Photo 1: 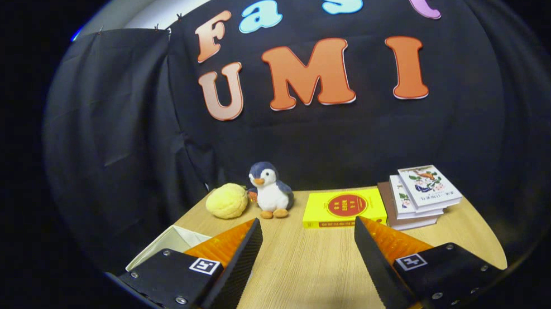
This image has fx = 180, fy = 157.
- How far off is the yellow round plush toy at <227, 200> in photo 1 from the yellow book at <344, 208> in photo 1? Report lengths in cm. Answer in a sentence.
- The Euclidean distance from the yellow book at <344, 208> in photo 1 to the yellow round plush toy at <227, 200> in photo 1 measures 38.8 centimeters.
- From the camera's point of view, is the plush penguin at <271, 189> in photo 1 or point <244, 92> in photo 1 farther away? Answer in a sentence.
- Depth comparison of point <244, 92> in photo 1 and the plush penguin at <271, 189> in photo 1: the farther is point <244, 92> in photo 1.
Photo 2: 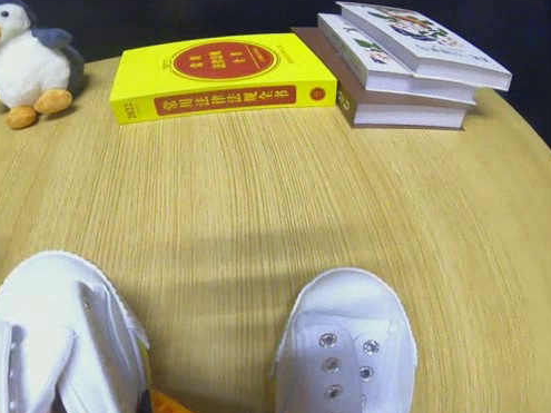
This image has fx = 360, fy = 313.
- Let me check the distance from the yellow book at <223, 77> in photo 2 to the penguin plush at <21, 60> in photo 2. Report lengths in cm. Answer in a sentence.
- A straight line from the yellow book at <223, 77> in photo 2 to the penguin plush at <21, 60> in photo 2 would be 25.7 centimeters long.
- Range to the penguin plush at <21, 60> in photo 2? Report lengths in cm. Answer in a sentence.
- From the look of it, the penguin plush at <21, 60> in photo 2 is 34.9 centimeters from the camera.
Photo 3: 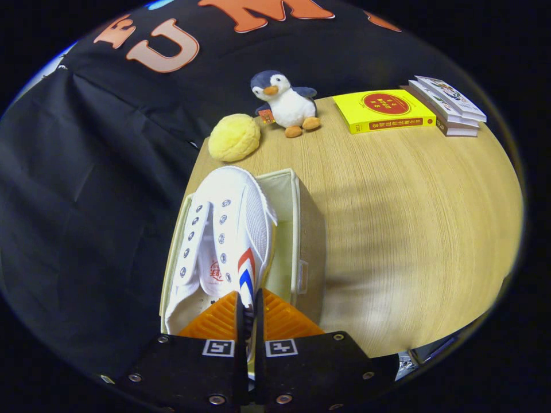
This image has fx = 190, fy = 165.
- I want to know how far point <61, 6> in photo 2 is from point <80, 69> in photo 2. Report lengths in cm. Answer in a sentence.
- As the crow flies, point <61, 6> in photo 2 to point <80, 69> in photo 2 is 21.1 centimeters.
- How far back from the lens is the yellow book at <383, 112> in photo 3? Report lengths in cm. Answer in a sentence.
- The yellow book at <383, 112> in photo 3 is at a depth of 34.7 centimeters.
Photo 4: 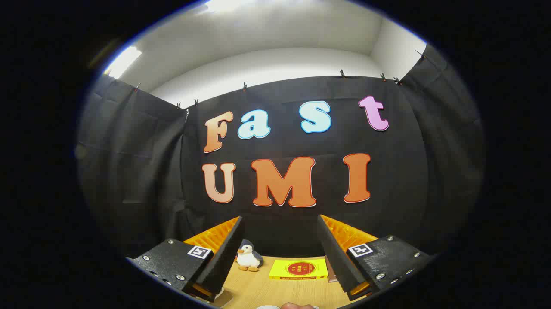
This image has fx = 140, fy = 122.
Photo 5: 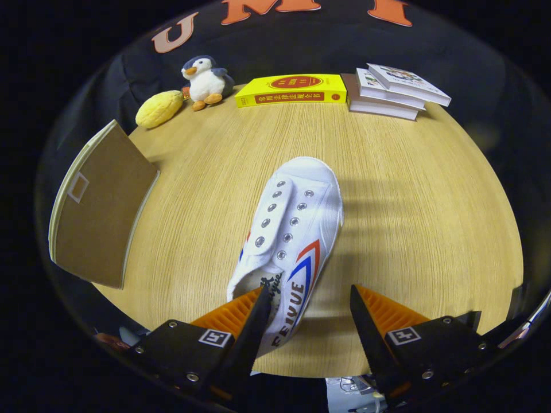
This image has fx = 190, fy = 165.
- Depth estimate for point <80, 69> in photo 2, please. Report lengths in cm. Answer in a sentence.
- From where the picture was taken, point <80, 69> in photo 2 is about 43.5 centimeters away.
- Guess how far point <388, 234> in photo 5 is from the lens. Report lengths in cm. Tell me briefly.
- The depth of point <388, 234> in photo 5 is 18.5 centimeters.
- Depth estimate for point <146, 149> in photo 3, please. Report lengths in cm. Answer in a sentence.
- The estimated depth of point <146, 149> in photo 3 from the camera is 74.3 centimeters.
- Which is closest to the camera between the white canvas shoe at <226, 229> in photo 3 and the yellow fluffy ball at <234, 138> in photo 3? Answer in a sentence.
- Between the white canvas shoe at <226, 229> in photo 3 and the yellow fluffy ball at <234, 138> in photo 3, the lens is nearest to the white canvas shoe.
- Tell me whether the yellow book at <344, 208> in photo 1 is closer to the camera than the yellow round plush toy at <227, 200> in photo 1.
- yep
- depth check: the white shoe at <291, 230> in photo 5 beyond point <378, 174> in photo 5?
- nope
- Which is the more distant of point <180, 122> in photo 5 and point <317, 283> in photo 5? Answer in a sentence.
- In terms of distance to the camera, between point <180, 122> in photo 5 and point <317, 283> in photo 5 the larger belongs to point <180, 122> in photo 5.
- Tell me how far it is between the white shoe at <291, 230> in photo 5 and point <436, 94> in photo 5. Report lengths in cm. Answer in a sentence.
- From the white shoe at <291, 230> in photo 5 to point <436, 94> in photo 5 it is 39.4 centimeters.
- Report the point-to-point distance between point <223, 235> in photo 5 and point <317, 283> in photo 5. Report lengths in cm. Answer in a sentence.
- From point <223, 235> in photo 5 to point <317, 283> in photo 5 it is 12.9 centimeters.
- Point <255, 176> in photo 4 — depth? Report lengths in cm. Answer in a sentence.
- The camera is separated from point <255, 176> in photo 4 by 79.8 centimeters.
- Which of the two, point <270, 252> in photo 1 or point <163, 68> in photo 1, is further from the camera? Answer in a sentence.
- From the camera's viewpoint, the farther of point <270, 252> in photo 1 and point <163, 68> in photo 1 is point <163, 68> in photo 1.
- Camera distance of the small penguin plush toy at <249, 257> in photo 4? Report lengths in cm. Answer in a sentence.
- The picture puts the small penguin plush toy at <249, 257> in photo 4 at a depth of 48.6 centimeters.
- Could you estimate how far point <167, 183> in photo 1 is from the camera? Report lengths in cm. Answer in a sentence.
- The range from the camera to point <167, 183> in photo 1 is 100.0 centimeters.
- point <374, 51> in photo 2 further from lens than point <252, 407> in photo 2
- yep
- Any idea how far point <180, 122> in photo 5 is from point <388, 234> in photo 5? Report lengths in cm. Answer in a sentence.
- The actual distance between point <180, 122> in photo 5 and point <388, 234> in photo 5 is close to 56.9 centimeters.
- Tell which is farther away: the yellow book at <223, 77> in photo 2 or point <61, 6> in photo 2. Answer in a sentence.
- Of the two, the yellow book at <223, 77> in photo 2 and point <61, 6> in photo 2, the farther is point <61, 6> in photo 2.
